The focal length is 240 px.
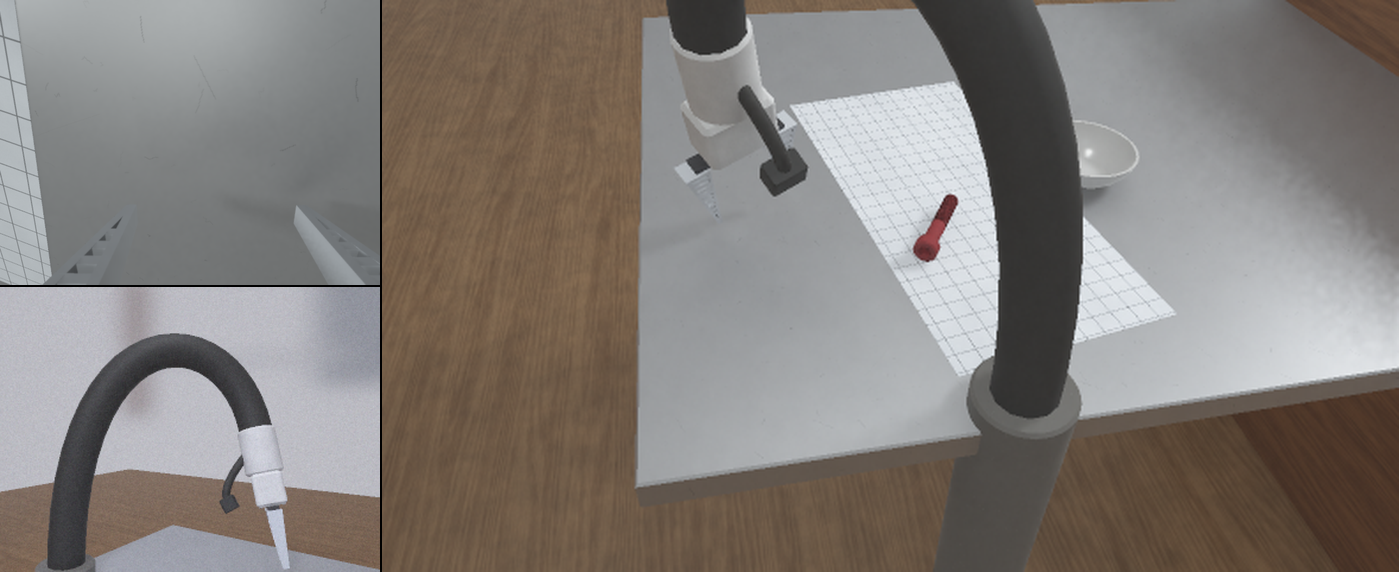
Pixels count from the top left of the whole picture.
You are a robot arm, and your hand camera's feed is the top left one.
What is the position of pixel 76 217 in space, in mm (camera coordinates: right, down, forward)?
(-77, 50, 162)

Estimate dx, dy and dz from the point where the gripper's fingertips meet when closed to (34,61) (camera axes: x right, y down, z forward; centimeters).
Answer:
(-8.3, -6.9, 0.5)

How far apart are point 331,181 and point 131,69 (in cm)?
10.0

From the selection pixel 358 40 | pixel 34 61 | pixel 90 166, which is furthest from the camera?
pixel 90 166

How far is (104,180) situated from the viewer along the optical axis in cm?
13.9

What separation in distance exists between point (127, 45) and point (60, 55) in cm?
3.3

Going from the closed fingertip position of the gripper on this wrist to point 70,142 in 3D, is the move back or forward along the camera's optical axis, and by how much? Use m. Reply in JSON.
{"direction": "forward", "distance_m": 0.025}

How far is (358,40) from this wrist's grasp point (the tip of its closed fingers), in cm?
8.3

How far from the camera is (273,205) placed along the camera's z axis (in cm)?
12.0

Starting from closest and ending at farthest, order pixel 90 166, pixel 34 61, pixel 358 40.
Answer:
pixel 358 40, pixel 34 61, pixel 90 166

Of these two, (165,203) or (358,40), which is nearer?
(358,40)

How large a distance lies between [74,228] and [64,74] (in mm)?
111

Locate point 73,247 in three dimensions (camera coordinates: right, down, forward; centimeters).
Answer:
(-8.8, 7.9, 18.1)

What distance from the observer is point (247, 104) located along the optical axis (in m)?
0.098

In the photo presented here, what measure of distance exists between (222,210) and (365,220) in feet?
0.219

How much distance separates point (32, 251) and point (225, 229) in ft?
0.553

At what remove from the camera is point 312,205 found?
0.377 feet

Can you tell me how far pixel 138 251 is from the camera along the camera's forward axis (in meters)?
0.165

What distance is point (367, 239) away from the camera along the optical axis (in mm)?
117

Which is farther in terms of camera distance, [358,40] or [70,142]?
[70,142]

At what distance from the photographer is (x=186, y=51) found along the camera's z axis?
0.305 ft

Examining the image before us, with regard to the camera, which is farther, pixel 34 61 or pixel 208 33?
pixel 34 61

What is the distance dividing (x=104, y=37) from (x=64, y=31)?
18mm

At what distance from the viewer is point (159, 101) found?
0.349 ft

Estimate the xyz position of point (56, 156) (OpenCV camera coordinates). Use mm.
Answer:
(-76, 8, 137)

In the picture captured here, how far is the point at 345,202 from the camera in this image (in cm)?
11.0

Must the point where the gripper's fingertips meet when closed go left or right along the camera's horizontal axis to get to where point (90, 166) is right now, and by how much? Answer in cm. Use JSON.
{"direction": "left", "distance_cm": 6.7}
